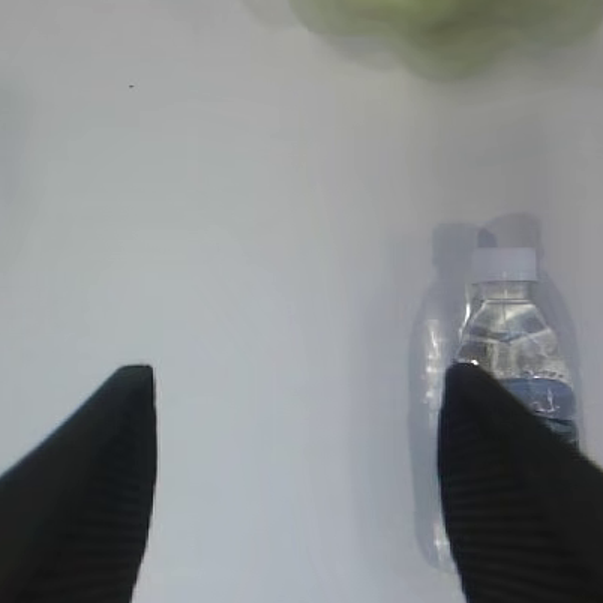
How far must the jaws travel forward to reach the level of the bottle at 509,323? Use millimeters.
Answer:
230 mm
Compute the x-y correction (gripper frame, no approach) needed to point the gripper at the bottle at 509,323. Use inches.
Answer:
right: 4.3 in, then down: 4.1 in
